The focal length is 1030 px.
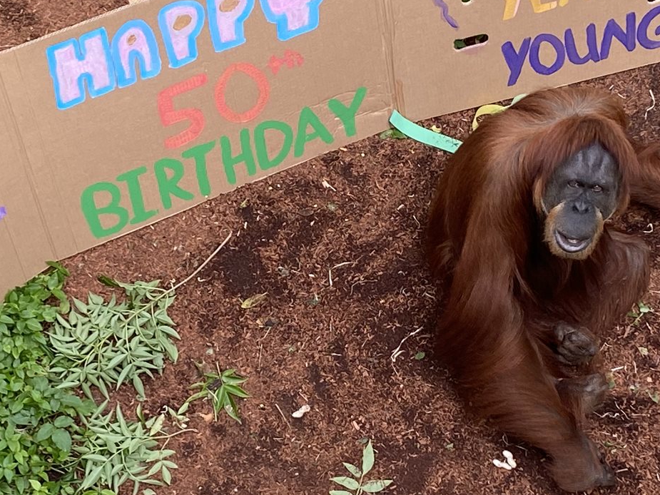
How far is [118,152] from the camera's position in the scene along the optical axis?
3463 millimetres

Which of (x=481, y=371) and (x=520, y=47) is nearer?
(x=481, y=371)

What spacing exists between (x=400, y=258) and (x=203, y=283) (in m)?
0.72

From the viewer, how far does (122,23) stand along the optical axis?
10.6ft

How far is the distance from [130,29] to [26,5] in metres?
0.85

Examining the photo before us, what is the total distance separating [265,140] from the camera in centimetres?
377

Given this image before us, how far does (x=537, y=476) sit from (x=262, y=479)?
0.90m

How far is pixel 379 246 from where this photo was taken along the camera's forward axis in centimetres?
377

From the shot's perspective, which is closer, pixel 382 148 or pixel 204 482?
pixel 204 482

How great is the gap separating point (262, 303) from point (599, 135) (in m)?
1.27

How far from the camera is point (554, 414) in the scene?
325 cm

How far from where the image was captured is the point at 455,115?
4.08 m

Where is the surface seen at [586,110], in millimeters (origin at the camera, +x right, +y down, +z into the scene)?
(835, -442, 3379)

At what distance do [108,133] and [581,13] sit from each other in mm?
1885

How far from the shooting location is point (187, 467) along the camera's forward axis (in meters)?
3.28

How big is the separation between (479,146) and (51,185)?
1.40 m

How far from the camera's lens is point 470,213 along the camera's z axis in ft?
10.7

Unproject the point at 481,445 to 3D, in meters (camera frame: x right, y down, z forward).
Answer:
(0.51, 0.66, 3.40)

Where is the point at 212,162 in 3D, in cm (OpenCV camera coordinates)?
(-42, -30, 370)

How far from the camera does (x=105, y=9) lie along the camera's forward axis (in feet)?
13.0

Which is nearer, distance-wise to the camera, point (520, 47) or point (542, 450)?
point (542, 450)
